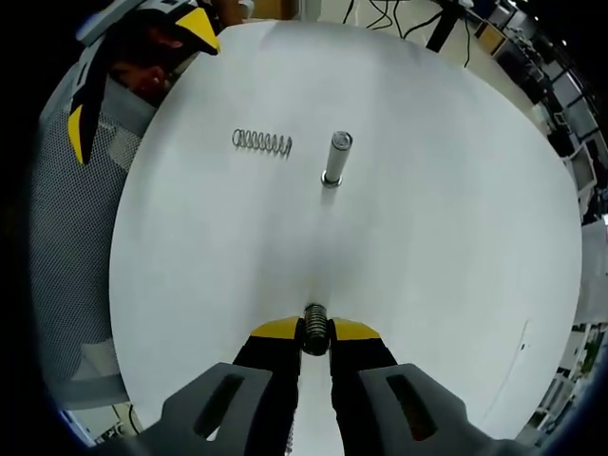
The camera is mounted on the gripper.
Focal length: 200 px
Estimate, in the real 3D scene, the distance from the spot at x=373, y=199 to the spot at x=351, y=205. A rough figure will do.
2 cm
Estimate, in the real 3D scene, the distance from the spot at x=326, y=123 to the spot at x=387, y=152.
A. 6 cm B. 3 cm
A.
Estimate, in the real 3D scene, the distance from the spot at x=149, y=185 to the spot at x=427, y=157.
A. 65 cm B. 43 cm C. 28 cm
C.
How much distance separates the camera from the spot at x=149, y=185?
A. 9 cm B. 16 cm
B.
Which one is closer to the lens, the spot at x=326, y=123 or the spot at x=209, y=303, in this image?
A. the spot at x=209, y=303 B. the spot at x=326, y=123
A.
